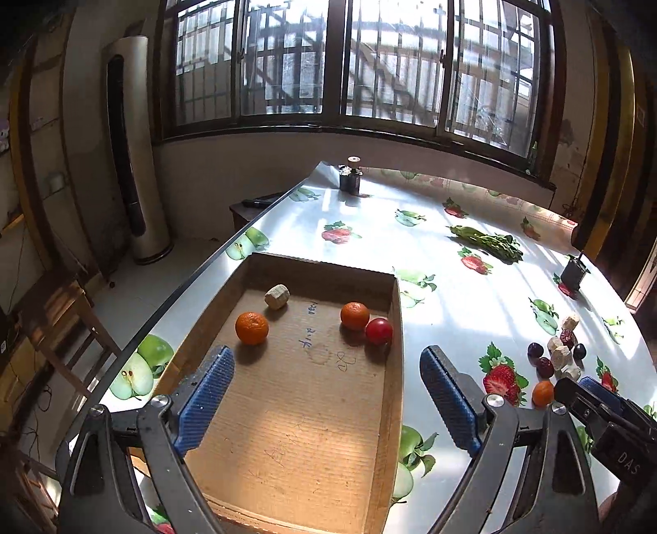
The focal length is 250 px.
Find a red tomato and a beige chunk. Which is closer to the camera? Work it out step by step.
Red tomato: pixel (380, 330), depth ≈ 26.1 cm
Beige chunk: pixel (277, 297), depth ≈ 29.5 cm
Compare the depths: 26.1 < 29.5
Closer: red tomato
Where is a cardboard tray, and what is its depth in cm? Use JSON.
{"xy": [299, 447], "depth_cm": 17.9}
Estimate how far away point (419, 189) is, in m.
0.666
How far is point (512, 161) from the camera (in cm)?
104.9
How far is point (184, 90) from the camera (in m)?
1.308
